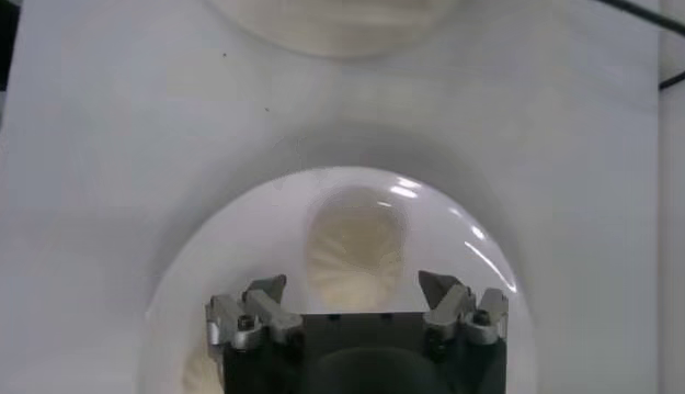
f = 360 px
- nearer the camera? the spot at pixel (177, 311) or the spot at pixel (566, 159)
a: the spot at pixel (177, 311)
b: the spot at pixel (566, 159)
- a
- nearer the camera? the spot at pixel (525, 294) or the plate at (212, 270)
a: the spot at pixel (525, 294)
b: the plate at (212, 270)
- b
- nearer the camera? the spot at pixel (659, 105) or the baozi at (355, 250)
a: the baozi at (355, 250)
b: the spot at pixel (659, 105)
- a
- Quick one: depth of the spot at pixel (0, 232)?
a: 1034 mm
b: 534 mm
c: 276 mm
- c
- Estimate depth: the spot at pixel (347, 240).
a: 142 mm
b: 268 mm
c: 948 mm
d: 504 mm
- b
